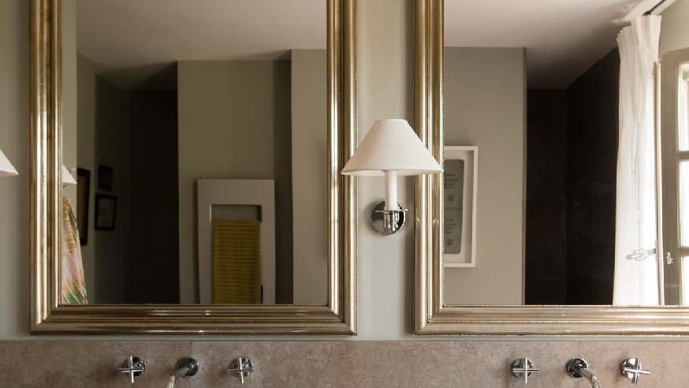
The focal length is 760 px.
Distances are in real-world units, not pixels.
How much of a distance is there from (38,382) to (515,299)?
49.0 inches

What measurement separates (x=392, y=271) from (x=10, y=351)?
39.4 inches

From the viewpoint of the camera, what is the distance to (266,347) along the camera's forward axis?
1948 mm

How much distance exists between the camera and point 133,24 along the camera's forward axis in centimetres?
200

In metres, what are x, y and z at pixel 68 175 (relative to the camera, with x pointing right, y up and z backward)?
(-0.72, 0.05, -2.01)

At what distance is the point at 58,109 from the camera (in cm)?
201

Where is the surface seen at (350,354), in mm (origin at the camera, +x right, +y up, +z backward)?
(16, -412, -1933)

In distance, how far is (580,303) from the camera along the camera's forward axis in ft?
6.31

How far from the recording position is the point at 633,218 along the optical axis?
192 cm

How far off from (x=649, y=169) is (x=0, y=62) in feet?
5.61

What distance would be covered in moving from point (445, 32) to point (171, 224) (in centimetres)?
87

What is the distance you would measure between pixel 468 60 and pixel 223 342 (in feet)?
3.17

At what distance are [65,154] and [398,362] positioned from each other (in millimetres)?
1021

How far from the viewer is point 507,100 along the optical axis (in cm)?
195

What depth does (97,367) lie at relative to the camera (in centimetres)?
197

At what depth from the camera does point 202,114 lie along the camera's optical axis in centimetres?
200

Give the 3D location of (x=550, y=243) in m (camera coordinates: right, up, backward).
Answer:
(0.53, -0.13, -1.92)

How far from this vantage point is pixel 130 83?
1997 millimetres
